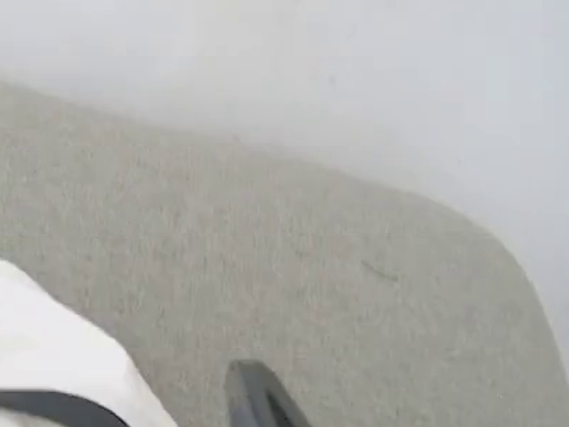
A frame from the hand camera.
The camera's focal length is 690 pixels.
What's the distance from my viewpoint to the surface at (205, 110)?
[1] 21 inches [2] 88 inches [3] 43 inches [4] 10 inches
1
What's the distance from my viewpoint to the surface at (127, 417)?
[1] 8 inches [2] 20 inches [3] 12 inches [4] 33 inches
1
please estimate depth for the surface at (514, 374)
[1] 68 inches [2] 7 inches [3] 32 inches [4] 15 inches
4
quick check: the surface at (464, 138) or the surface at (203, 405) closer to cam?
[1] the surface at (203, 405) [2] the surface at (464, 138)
1
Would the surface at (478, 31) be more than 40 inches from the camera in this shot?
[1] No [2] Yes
1
